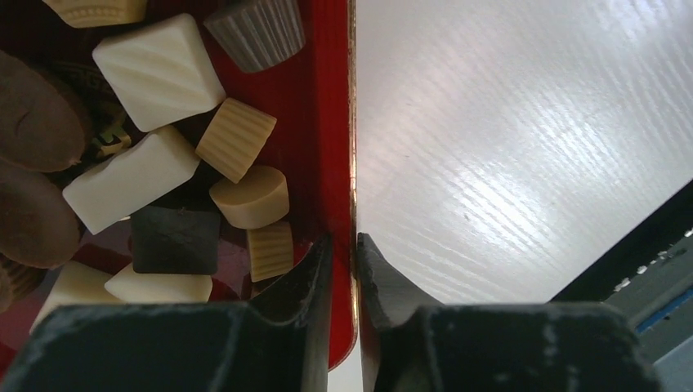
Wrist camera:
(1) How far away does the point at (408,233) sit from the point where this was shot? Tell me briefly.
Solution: The point at (408,233) sits about 16.0 cm away.
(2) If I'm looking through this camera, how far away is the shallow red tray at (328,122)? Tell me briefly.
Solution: About 11.5 cm.
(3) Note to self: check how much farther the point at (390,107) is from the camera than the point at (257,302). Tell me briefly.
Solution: Depth difference is 4.9 cm.
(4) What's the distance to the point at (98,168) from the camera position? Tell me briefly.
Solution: Its depth is about 9.8 cm.
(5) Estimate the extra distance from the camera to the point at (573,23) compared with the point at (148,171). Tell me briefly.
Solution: Around 2.7 cm deeper.
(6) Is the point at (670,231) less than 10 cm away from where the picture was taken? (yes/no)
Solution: no
